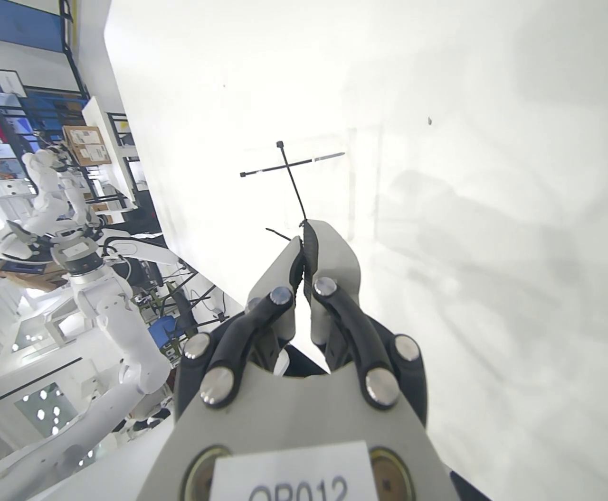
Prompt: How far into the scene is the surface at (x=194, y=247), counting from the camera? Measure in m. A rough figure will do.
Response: Approx. 0.53 meters

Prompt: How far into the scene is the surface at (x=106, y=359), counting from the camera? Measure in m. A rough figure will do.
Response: Approx. 4.23 meters

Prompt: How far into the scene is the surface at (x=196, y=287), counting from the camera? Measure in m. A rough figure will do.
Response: Approx. 3.19 meters

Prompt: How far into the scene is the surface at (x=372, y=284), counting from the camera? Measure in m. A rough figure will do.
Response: Approx. 0.19 meters

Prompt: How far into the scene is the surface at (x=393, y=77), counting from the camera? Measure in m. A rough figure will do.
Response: Approx. 0.14 meters

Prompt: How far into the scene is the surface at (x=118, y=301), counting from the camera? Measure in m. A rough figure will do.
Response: Approx. 0.53 meters

